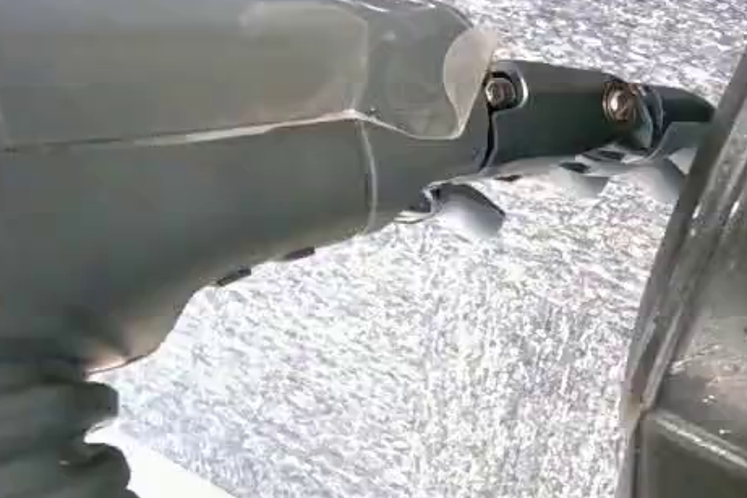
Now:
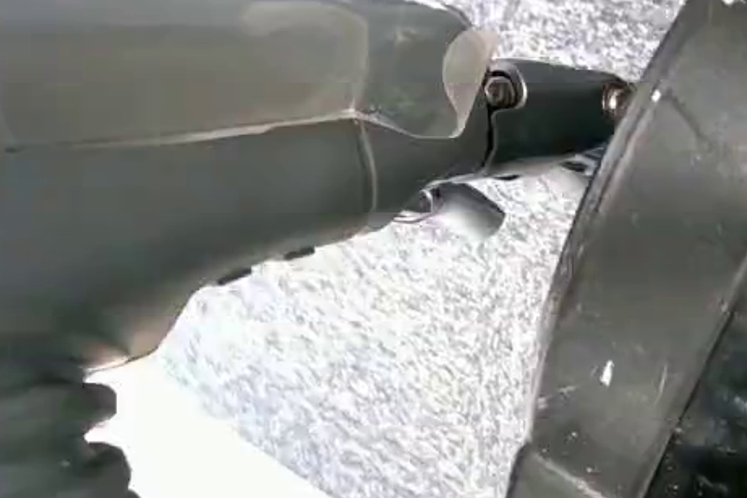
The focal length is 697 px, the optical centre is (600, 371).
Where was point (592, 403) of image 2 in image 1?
[736, 361]
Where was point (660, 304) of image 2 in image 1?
out of view
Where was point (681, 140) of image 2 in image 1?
out of view
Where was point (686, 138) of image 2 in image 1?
out of view
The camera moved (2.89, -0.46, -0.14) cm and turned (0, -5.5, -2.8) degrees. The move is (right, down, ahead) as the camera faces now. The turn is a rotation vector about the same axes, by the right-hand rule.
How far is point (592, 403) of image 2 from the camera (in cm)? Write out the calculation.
Match in image 1: (736, 361)
Lens distortion: small
Corrected for the turn = (736, 361) rotated by (0, 5.5, 2.8) degrees = (807, 369)
Disparity in x = 807 - 592 = 215 px
Pixels from centre = 807 - 600 = 207 px
Depth = (focal length × move right - pixels from centre × move ahead) / disparity = (697 × 2.89 - 207 × (-0.14)) / 215 = (2014.33 - (-28.98)) / 215 = 2043.31 / 215 = 9.5 cm
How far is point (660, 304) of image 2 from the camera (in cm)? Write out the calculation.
Match in image 1: out of view, so can't triangulate
Depth by eye ≈ 8.6 cm
